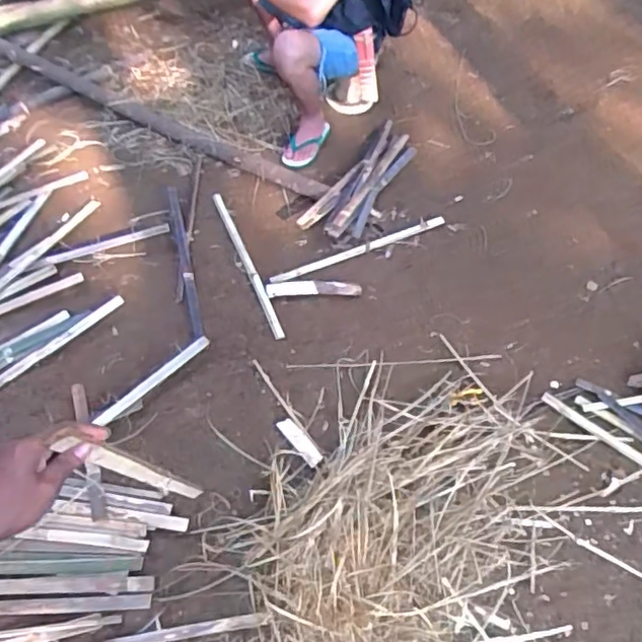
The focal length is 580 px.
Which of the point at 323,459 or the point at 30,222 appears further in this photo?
the point at 30,222

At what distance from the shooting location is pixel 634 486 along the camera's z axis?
150.2cm

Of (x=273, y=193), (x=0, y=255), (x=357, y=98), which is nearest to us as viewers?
(x=0, y=255)

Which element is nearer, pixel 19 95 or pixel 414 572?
pixel 414 572

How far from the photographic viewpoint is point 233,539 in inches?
55.18

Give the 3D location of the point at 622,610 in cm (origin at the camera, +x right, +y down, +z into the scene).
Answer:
(72.1, 69.1, 134.7)

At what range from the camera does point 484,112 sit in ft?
7.737

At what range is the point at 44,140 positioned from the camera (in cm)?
220.2

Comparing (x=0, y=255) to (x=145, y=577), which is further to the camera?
(x=0, y=255)

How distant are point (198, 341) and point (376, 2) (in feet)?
4.243

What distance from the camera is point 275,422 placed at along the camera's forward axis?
1.577m

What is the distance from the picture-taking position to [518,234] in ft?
6.642

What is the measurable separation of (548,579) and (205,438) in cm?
91.6

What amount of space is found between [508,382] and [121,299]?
3.800 ft

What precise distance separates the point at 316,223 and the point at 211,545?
3.404ft

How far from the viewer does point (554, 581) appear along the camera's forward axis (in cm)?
137.0

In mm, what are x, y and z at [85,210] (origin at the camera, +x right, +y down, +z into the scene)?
(-792, -373, 2024)

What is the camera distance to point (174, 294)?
180.9cm

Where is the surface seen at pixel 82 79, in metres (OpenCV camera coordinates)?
(-0.952, -0.968, 2.414)

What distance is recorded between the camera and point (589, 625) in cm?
131.7

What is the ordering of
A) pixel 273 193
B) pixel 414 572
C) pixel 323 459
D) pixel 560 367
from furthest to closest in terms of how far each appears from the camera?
1. pixel 273 193
2. pixel 560 367
3. pixel 323 459
4. pixel 414 572

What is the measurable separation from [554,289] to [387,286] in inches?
21.56

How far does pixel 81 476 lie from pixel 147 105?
5.060 ft
